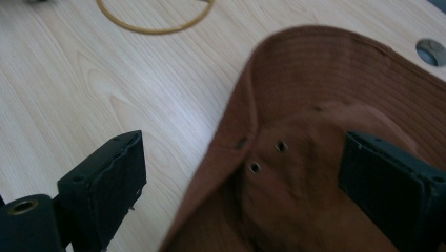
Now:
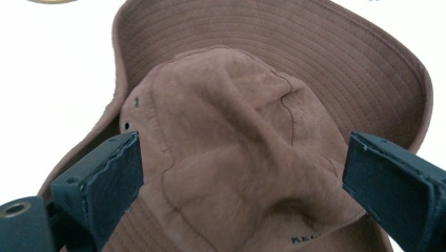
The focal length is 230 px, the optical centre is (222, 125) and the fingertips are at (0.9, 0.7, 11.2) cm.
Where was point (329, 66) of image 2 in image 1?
[412, 124]
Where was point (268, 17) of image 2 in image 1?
[359, 73]
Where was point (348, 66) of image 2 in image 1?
[433, 126]
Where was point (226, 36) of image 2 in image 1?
[320, 85]
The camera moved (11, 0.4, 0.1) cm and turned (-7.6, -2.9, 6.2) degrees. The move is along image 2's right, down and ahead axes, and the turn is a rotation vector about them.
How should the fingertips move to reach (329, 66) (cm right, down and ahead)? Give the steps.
Same point in image 1: (412, 124)
Lens distortion: small
Without the rotation = (412, 124) rotated by (7.6, 2.9, -6.2) degrees = (433, 70)
Disparity in x = 433 - 329 = 104 px
Pixels from centre = 433 - 222 = 211 px
Depth = (focal length * move right - pixels from centre * move ahead) / disparity = (230 * 11 - 211 * 0.1) / 104 = (2530 - 21.1) / 104 = 2508.9 / 104 = 24.1 cm
Right of the camera = (x - centre x) * depth / focal length = (329 - 222) * 24.1 / 230 = 11.2 cm
Down from the camera = (y - centre y) * depth / focal length = (66 - 125) * 24.1 / 230 = -6.2 cm
From the fingertips = (right, down, depth) - fingertips = (11.2, -6.2, 24.1) - (0.9, 0.7, 11.2) = (10.3, -6.9, 12.9) cm
Between the fingers? no
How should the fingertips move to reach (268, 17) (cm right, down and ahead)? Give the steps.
Same point in image 1: (359, 73)
Lens distortion: small
Without the rotation = (359, 73) rotated by (7.6, 2.9, -6.2) degrees = (373, 21)
Disparity in x = 373 - 268 = 105 px
Pixels from centre = 373 - 222 = 151 px
Depth = (focal length * move right - pixels from centre * move ahead) / disparity = (230 * 11 - 151 * 0.1) / 105 = (2530 - 15.1) / 105 = 2514.9 / 105 = 24.0 cm
Right of the camera: about 4.8 cm
Down from the camera: about -11.4 cm
From the fingertips = (right, down, depth) - fingertips = (4.8, -11.4, 24.0) - (0.9, 0.7, 11.2) = (3.9, -12.1, 12.8) cm
Between the fingers? no
